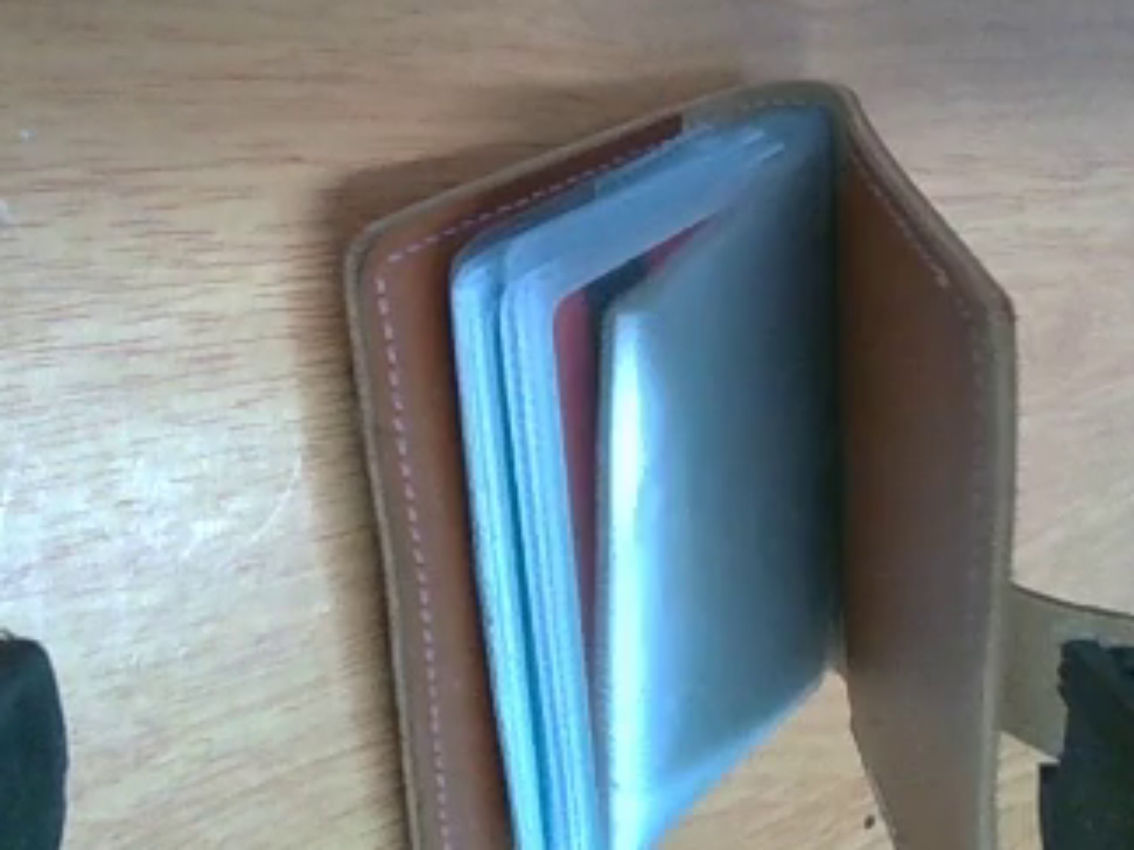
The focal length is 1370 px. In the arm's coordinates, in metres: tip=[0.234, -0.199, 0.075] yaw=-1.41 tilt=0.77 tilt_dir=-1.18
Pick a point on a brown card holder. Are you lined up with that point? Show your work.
Brown card holder: at (953, 652)
Spot straight below the gripper: (114, 419)
Gap right in the picture ≈ 0.062 m
Gap up in the picture ≈ -0.024 m
Picture right, in the arm's axes = (cos(yaw), sin(yaw)) = (cos(-1.41), sin(-1.41)) = (0.160, -0.987)
Picture up, in the arm's axes = (-sin(yaw), cos(yaw)) = (0.987, 0.160)
Move = gap right × picture right + gap up × picture up = 0.062 × (0.160, -0.987) + (-0.024) × (0.987, 0.160) = (-0.014, -0.065) m
Target = tip + move = (0.234, -0.199) + (-0.014, -0.065) = (0.220, -0.264) m
Length of the move = √((-0.014)² + (-0.065)²) = 0.066 m
Lined up (within 0.02 m)? 0.066 ≥ 0.02, so no
